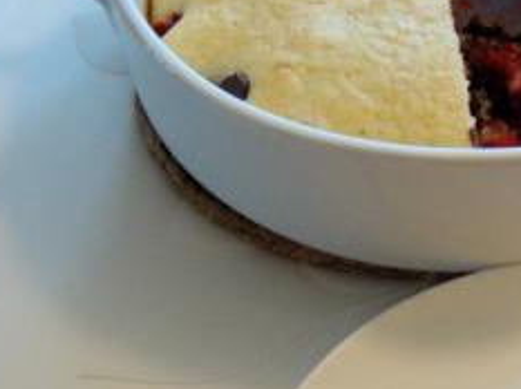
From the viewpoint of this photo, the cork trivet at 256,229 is 51 cm away.
